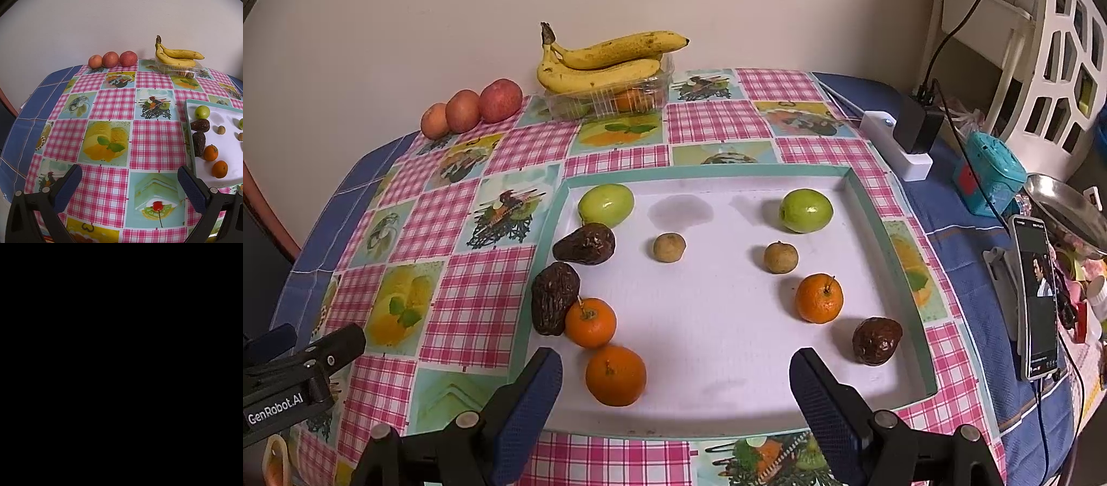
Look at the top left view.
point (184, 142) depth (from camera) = 9 inches.
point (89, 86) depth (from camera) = 16 inches.
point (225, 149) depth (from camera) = 8 inches.
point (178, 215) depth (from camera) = 6 inches.
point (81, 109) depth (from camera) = 14 inches.
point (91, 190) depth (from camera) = 8 inches.
